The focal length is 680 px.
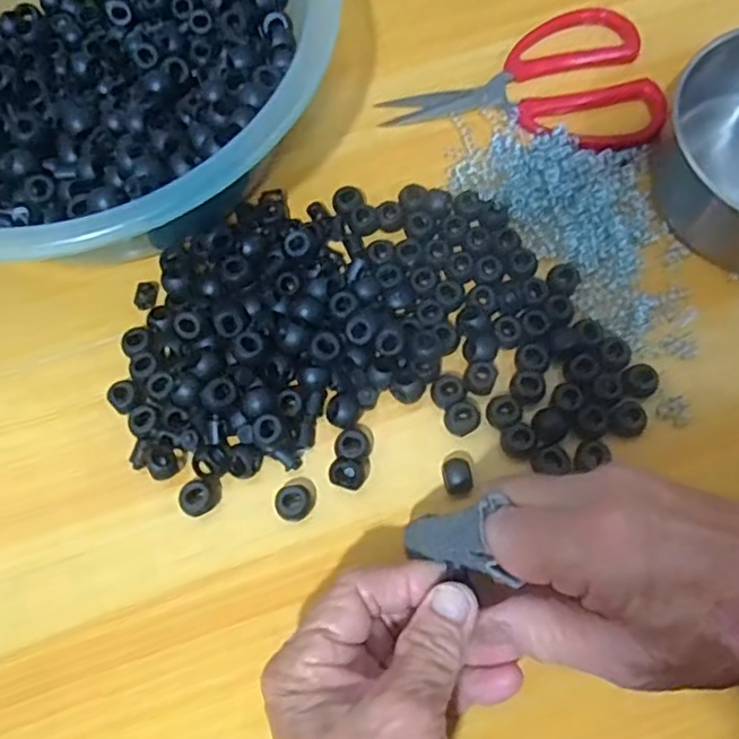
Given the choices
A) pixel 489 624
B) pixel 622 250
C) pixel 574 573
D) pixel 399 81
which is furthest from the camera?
pixel 399 81

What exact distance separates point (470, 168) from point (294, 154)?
10.6 centimetres

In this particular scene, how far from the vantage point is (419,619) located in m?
0.267

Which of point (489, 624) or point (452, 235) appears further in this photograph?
point (452, 235)

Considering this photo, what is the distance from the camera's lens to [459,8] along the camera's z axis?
18.09 inches

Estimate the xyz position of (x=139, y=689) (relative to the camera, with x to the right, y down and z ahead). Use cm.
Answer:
(-10.5, 14.6, 30.9)

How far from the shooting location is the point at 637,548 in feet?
0.738

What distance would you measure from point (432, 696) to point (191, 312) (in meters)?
0.213

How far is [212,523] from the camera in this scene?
1.105 ft

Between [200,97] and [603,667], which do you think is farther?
[200,97]

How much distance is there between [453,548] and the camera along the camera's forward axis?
27.2 cm

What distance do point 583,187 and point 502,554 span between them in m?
0.225

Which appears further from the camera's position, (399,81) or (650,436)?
(399,81)

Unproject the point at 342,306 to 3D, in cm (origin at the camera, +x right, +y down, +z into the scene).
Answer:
(-1.4, -3.3, 35.4)

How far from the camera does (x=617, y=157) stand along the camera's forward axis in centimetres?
39.2

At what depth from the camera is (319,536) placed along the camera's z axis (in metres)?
0.329

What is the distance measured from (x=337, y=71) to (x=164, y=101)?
0.410ft

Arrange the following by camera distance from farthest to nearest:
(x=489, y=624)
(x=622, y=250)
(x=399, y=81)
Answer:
(x=399, y=81), (x=622, y=250), (x=489, y=624)

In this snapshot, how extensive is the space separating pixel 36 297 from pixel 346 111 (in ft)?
0.703

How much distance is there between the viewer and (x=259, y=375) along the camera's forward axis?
34.2 centimetres

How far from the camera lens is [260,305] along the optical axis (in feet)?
1.180

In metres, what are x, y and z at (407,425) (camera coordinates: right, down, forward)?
(0.020, 0.029, 0.353)

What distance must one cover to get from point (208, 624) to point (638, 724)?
197 mm
